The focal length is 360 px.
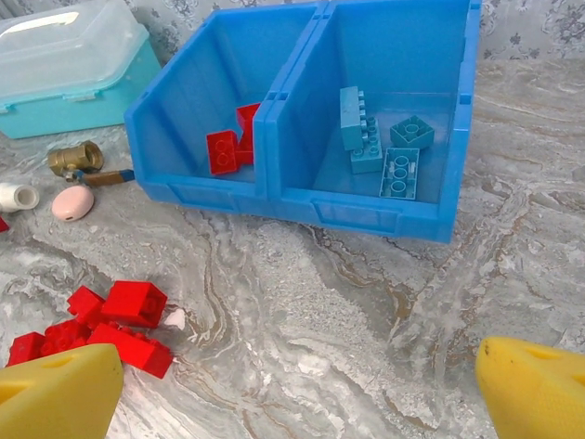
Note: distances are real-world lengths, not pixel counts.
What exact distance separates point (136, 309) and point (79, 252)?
0.503 ft

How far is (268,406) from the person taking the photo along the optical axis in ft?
0.883

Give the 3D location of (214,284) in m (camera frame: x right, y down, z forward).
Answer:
(-0.073, 0.062, 0.344)

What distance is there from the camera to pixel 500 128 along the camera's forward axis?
0.382 metres

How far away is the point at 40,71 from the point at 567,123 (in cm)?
63.8

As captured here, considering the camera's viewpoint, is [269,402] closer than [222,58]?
Yes

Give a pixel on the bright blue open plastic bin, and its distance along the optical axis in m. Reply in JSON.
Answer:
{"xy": [368, 216], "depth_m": 0.297}

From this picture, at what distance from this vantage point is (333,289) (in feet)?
1.031

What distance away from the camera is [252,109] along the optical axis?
1.369 ft

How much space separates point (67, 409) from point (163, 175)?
1.033 ft

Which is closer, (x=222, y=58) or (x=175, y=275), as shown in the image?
(x=175, y=275)

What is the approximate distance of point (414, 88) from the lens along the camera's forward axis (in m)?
0.432

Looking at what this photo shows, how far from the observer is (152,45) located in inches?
24.88

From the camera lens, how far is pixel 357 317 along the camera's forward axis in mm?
294

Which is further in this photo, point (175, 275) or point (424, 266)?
point (175, 275)

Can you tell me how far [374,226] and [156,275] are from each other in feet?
0.723

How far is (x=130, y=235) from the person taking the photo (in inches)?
16.06

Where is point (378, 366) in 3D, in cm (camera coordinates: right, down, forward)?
(6.4, 10.9, 26.8)
